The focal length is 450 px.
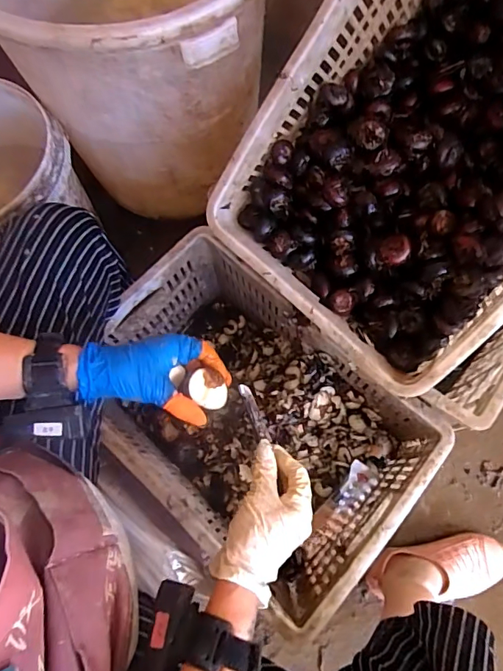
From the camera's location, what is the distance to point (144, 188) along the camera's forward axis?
867 mm

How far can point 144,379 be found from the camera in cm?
43.9

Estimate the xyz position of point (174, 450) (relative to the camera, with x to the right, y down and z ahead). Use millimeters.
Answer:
(-125, 187, 771)

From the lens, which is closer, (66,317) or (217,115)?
(66,317)

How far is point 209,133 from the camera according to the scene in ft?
2.466

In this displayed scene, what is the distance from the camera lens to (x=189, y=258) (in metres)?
0.707

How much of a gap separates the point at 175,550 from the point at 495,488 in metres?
0.583

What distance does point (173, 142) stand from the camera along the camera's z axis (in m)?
0.738

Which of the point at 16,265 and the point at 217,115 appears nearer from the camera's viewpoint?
the point at 16,265

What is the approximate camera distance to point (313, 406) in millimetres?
686

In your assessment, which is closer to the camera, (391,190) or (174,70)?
(391,190)

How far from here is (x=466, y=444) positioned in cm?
83.5

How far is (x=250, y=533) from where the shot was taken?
0.420 meters

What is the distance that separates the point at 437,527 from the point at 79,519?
635mm

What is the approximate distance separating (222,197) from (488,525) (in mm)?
721

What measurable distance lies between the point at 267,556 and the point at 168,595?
0.093 meters

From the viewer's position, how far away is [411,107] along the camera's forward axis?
578 millimetres

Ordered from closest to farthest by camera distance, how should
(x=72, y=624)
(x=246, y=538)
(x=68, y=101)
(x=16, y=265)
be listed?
1. (x=72, y=624)
2. (x=246, y=538)
3. (x=16, y=265)
4. (x=68, y=101)

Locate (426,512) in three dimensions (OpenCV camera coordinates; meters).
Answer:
(0.309, 0.308, 0.802)

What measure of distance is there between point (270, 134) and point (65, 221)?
0.895ft

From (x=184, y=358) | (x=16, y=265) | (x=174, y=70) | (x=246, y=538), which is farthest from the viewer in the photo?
(x=174, y=70)

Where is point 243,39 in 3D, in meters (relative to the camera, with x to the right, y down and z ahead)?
(-0.011, -0.431, 0.629)

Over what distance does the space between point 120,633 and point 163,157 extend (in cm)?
67.1
